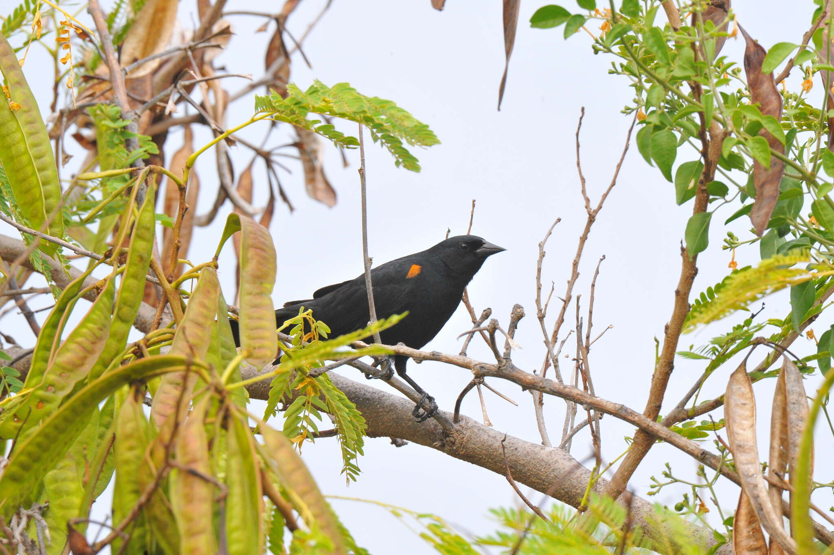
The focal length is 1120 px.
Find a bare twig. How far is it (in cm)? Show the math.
Position in the image: (365, 238)
Edge pixels: (360, 123), (374, 340)
Size in the image = √((374 - 360)² + (340 - 123)²) = 217 px
Physical size ≈ 15.9 cm
Distance from the camera = focal length × physical size / size in the image = 1120 × 15.9 / 217 = 82.1 cm
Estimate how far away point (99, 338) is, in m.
0.559
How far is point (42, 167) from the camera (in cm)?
62.7
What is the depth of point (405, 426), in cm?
101.0
